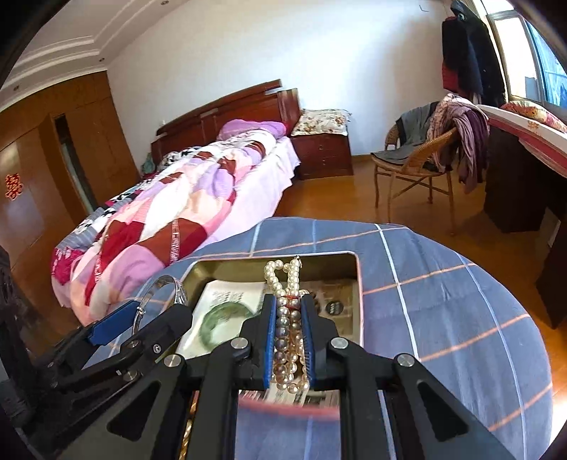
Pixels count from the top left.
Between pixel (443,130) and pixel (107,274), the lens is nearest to pixel (107,274).
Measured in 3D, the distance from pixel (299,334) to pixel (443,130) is one hundred three centimetres.
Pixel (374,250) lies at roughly twenty-five centimetres from the camera.
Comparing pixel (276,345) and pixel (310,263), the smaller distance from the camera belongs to pixel (276,345).
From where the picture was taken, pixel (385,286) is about twenty-one centimetres away.
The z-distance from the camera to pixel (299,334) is eleven centimetres.
